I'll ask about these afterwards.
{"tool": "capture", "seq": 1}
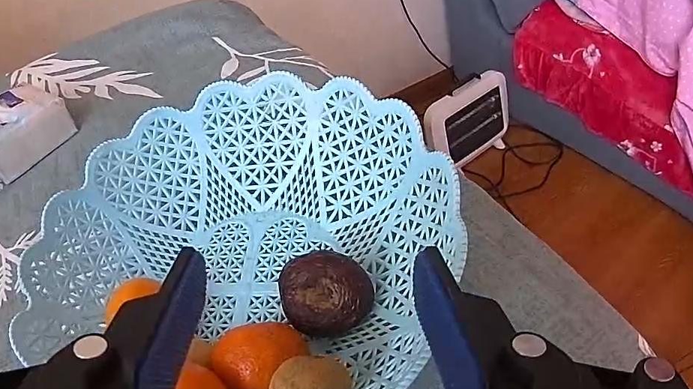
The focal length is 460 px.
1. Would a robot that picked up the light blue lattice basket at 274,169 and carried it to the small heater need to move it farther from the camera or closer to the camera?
Farther
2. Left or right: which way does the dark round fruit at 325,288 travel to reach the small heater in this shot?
Right
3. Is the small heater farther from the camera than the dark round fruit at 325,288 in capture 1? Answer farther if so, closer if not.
Farther
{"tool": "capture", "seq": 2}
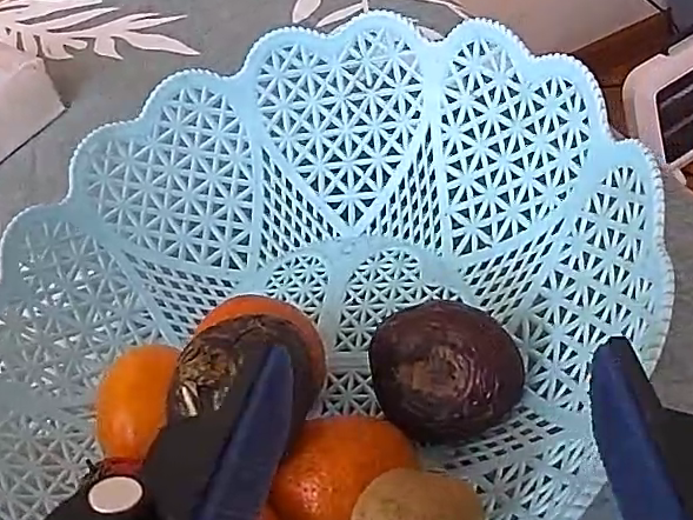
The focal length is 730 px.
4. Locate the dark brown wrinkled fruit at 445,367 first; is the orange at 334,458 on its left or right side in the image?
Left
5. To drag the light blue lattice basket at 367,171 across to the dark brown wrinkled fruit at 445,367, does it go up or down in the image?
Down
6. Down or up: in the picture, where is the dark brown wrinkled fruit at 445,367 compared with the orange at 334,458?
Up
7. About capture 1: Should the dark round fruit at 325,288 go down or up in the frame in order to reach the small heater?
Up
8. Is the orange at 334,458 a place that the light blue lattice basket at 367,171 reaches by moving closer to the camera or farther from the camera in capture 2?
Closer
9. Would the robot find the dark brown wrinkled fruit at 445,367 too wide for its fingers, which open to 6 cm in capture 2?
No
